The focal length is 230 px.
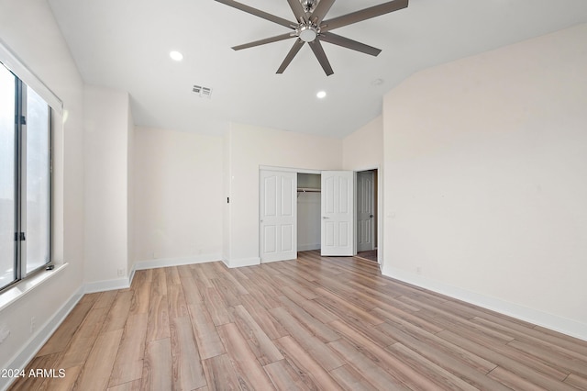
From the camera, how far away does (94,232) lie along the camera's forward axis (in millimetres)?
3486

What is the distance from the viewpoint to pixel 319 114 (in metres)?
4.97

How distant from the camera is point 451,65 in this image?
345cm

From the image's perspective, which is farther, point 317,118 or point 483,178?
point 317,118

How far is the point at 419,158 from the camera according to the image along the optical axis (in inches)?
153

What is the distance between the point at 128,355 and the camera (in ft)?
6.73

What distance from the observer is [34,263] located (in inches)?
92.6

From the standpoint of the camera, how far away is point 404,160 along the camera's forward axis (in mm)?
4117

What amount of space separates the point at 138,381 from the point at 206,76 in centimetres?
372

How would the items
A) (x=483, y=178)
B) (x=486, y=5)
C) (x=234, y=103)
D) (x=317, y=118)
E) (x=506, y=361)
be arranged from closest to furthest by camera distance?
(x=506, y=361), (x=486, y=5), (x=483, y=178), (x=234, y=103), (x=317, y=118)

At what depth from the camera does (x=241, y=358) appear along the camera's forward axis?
79.5 inches

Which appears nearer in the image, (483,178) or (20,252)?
(20,252)

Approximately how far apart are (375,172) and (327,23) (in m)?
5.22

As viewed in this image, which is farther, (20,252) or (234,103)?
(234,103)

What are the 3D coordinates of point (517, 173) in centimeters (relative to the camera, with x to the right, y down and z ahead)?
(281, -28, 285)

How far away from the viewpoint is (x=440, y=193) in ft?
11.8

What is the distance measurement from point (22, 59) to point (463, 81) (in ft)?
16.4

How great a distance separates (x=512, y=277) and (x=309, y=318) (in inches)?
102

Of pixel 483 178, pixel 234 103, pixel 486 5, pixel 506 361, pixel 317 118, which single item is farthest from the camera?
pixel 317 118

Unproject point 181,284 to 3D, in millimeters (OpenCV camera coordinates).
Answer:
(-1883, 1499, 3814)

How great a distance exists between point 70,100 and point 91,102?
0.64 m

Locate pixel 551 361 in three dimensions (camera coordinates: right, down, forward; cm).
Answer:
(230, 148, 203)

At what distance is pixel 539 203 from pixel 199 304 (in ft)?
14.6
